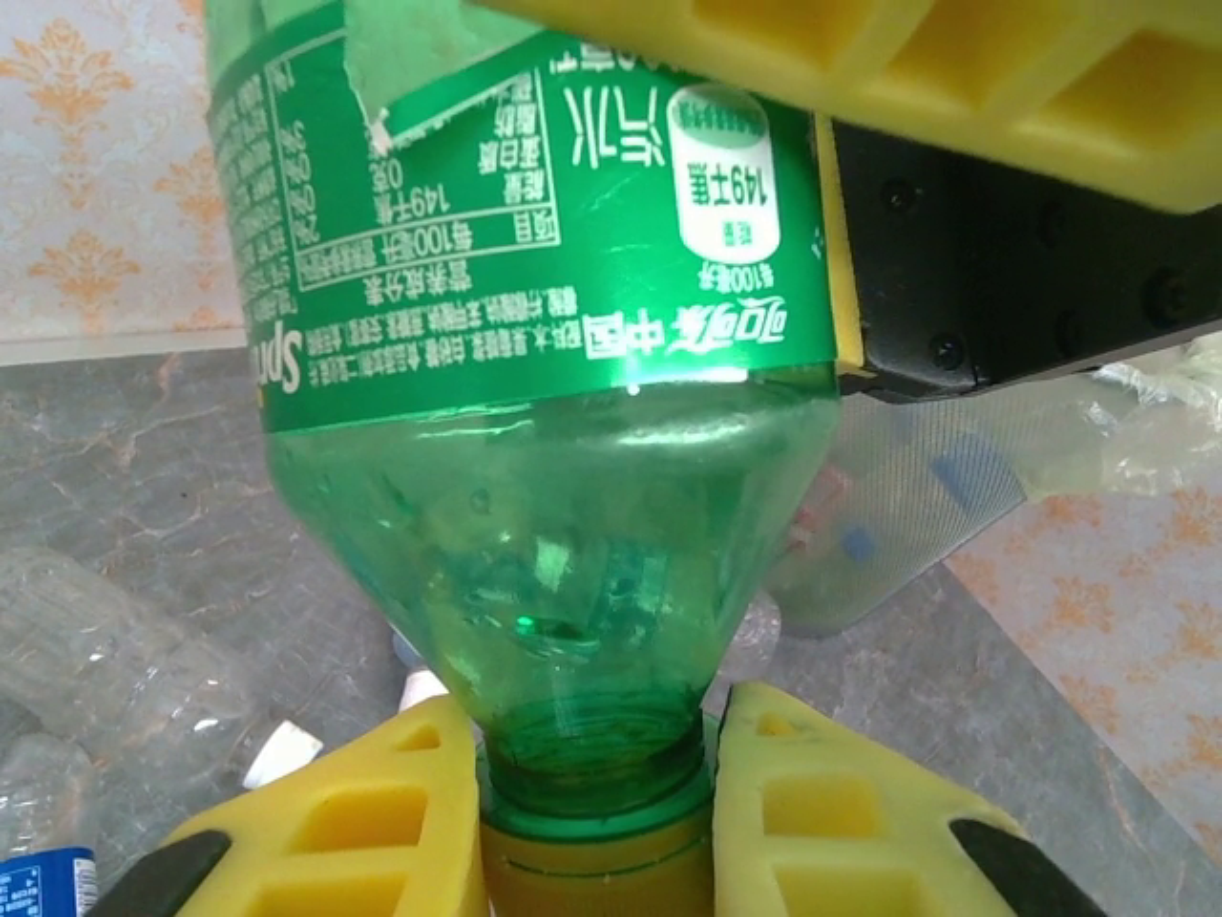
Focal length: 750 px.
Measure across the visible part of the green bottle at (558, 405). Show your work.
Real size ≈ 5.2 cm
Opposite edges: (268, 433), (835, 380)
Size in pixels = √((835 − 268)² + (433 − 380)²) = 569 px
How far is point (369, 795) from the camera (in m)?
0.072
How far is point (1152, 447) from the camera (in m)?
0.376
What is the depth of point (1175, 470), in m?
0.394
